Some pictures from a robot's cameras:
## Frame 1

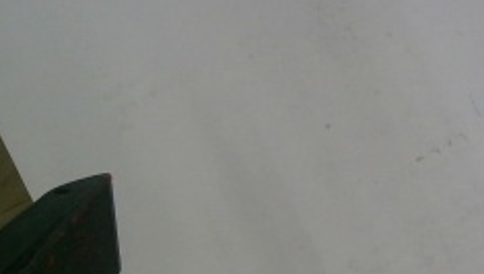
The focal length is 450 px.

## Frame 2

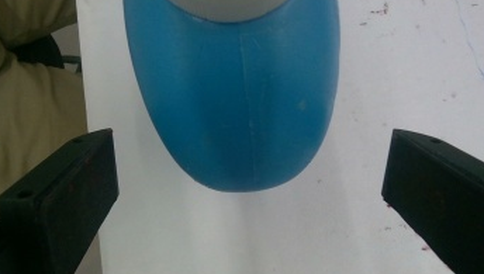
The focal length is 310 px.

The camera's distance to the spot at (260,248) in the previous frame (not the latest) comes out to 24.8cm.
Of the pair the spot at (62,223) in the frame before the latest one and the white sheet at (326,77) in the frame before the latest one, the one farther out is the white sheet at (326,77) in the frame before the latest one.
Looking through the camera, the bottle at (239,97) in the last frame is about 6.3cm away.
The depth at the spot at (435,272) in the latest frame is 22.3cm.
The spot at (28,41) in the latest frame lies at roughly 41.9cm from the camera.
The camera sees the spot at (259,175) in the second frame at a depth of 7.7cm.
